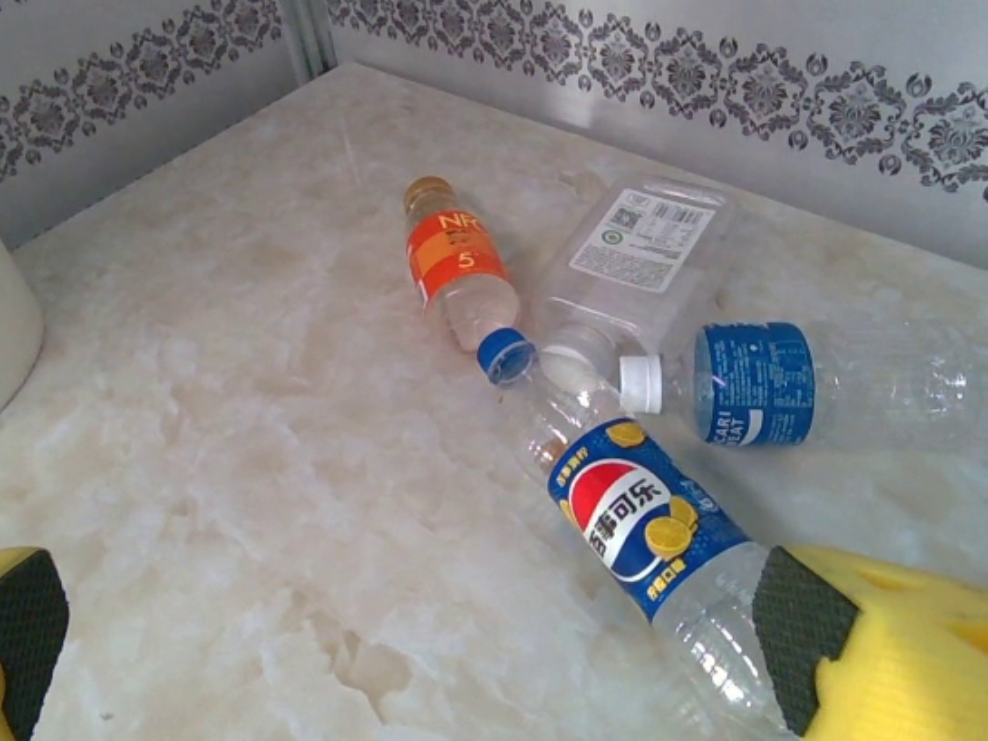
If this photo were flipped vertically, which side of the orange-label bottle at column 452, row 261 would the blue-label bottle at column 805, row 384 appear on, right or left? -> Right.
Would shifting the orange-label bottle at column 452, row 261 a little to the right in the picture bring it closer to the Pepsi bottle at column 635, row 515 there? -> Yes.
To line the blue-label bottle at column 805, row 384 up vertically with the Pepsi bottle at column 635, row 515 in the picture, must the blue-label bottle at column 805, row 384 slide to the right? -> No.
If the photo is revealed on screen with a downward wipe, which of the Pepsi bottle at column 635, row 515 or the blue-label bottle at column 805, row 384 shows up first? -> The blue-label bottle.
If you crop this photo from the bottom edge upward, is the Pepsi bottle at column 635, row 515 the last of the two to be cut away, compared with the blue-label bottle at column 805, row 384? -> No.
